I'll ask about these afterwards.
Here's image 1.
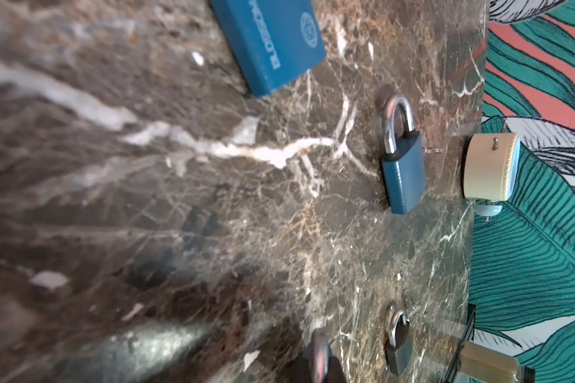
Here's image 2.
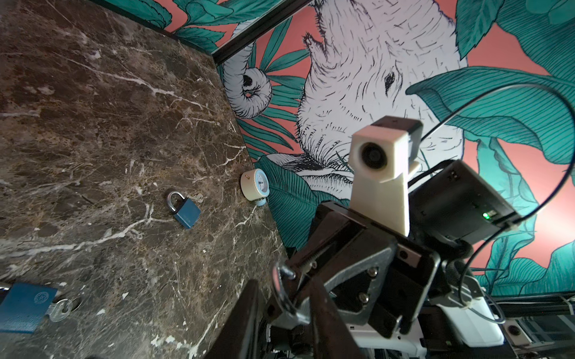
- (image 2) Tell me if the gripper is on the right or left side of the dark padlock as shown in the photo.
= right
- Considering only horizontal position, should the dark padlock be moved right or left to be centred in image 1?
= left
